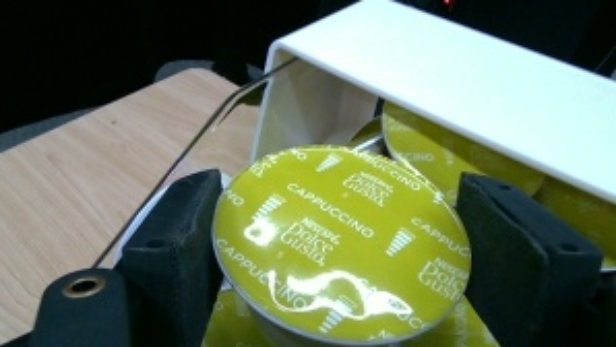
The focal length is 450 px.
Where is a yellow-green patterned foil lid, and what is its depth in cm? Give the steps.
Position in the image: (342, 242)
Opposite edges: (216, 219), (468, 273)
Apparent size = sqrt((468 - 216)**2 + (273 - 219)**2) = 258 px
True size ~ 4.9 cm
Depth = focal length * true size / apparent size = 450 * 4.9 / 258 = 8.5 cm
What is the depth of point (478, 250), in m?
0.087
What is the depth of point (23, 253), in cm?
36.8
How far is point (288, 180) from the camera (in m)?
0.095
